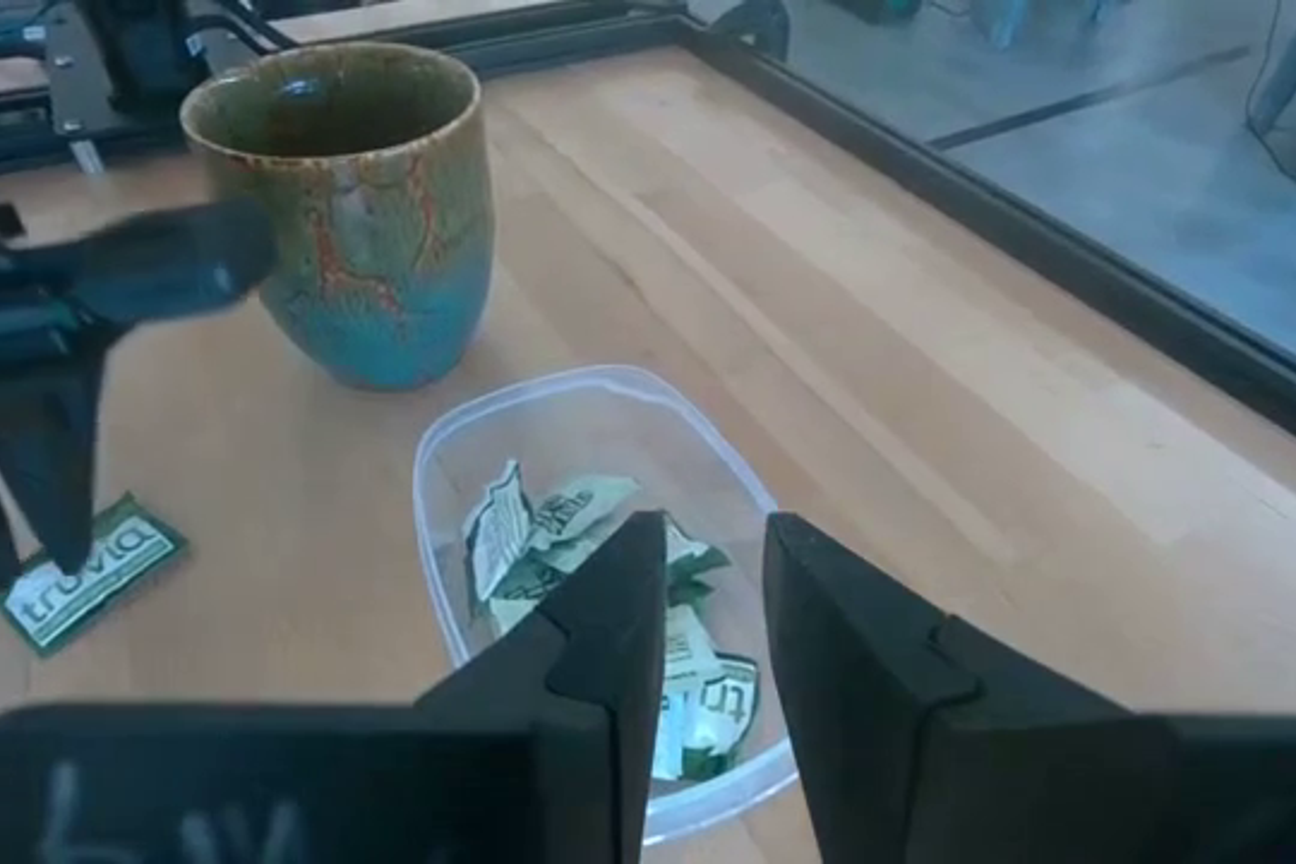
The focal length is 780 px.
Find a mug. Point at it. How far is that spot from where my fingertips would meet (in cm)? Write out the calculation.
Where the fingertips would meet: at (720, 563), depth ≈ 10.9 cm
Mug: at (344, 205), depth ≈ 24.4 cm
Ahead = object depth - fingertip depth = 24.4 - 10.9 = 13.5 cm
Right of the fingertips ≈ -10.5 cm
Down from the fingertips ≈ -9.0 cm
Total distance = √(ahead² + right² + down²) = √(13.5² + (-10.5)² + (-9.0)²) = 19.3 cm
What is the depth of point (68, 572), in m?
0.231
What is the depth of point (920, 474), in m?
0.305
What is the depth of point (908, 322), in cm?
37.4
